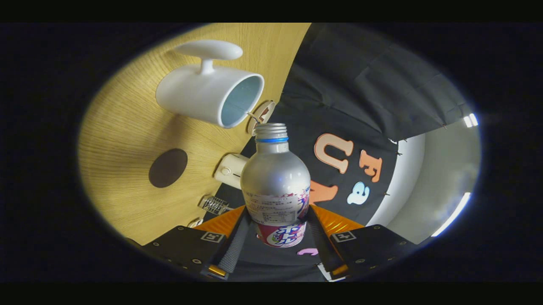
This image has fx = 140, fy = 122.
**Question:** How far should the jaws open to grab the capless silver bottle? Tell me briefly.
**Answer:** I'd estimate 5.8 centimeters.

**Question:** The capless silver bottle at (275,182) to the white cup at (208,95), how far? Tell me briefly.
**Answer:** 9.2 centimeters

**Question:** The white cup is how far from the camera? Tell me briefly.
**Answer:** About 8.6 centimeters from the camera.

